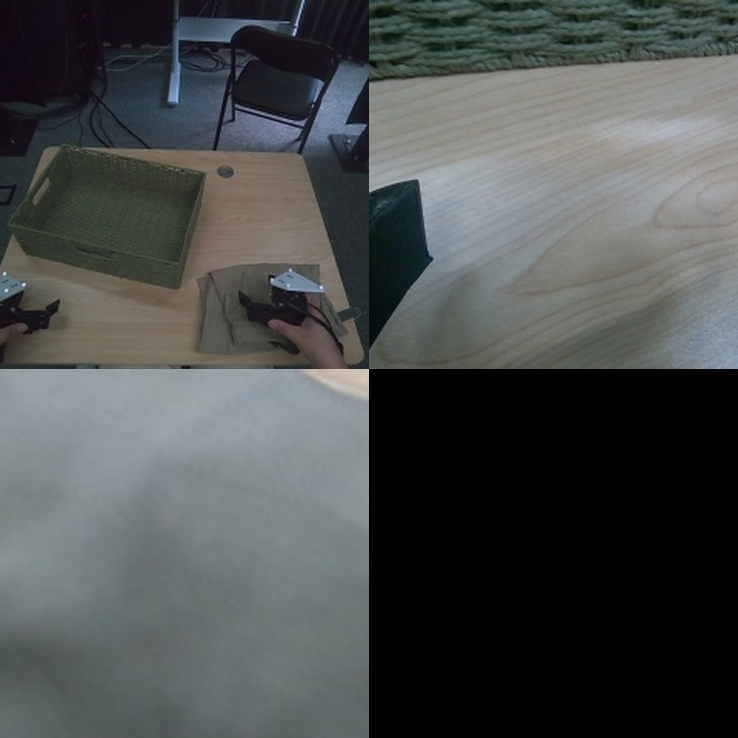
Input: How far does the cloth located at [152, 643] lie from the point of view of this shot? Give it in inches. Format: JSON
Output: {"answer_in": 6.0}
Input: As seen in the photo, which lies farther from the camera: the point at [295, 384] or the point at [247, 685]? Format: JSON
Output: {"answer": "point at [295, 384]"}
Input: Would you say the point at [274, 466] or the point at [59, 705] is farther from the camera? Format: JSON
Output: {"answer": "point at [274, 466]"}
